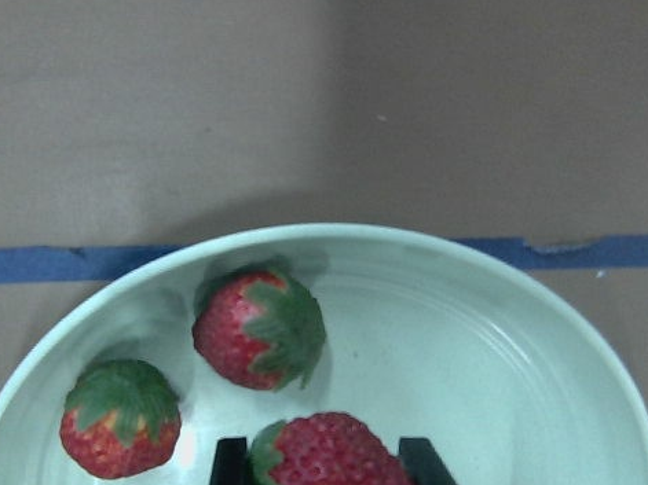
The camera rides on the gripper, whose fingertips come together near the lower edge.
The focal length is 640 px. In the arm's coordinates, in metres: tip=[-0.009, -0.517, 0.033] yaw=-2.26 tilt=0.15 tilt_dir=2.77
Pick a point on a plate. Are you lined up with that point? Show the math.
Plate: pixel (451, 349)
Spot straight below the gripper: (326, 475)
Gap right in the image ≈ 0.038 m
Gap up in the image ≈ 0.021 m
Image right, in the arm's axes = (cos(yaw), sin(yaw)) = (cos(-2.26), sin(-2.26)) = (-0.636, -0.772)
Image up, in the arm's axes = (-sin(yaw), cos(yaw)) = (0.772, -0.636)
Move = gap right × image right + gap up × image up = 0.038 × (-0.636, -0.772) + 0.021 × (0.772, -0.636) = (-0.008, -0.043) m
Target = tip + move = (-0.009, -0.517) + (-0.008, -0.043) = (-0.017, -0.560) m
Distance to move = √((-0.008)² + (-0.043)²) = 0.044 m
Lined up (within 0.02 m)? 0.044 ≥ 0.02, so no
